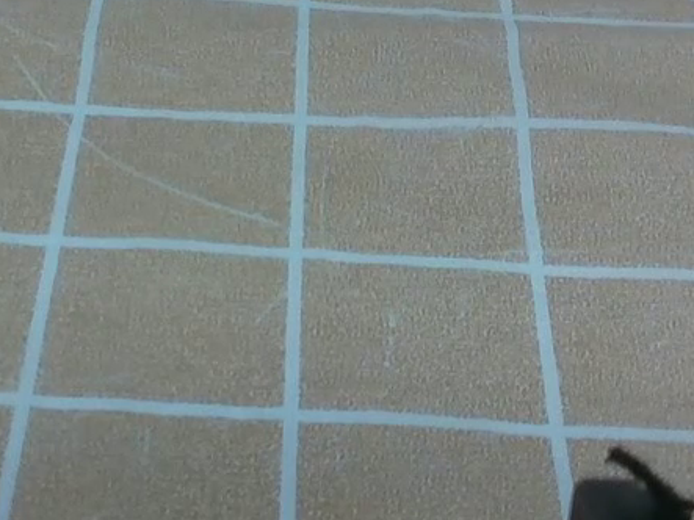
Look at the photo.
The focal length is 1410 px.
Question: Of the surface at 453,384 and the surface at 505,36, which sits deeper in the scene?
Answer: the surface at 505,36

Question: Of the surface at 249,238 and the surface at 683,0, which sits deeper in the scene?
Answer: the surface at 683,0

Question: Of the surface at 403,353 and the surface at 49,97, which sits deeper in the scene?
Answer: the surface at 49,97

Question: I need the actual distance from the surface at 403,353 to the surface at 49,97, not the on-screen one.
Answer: 10.4 cm

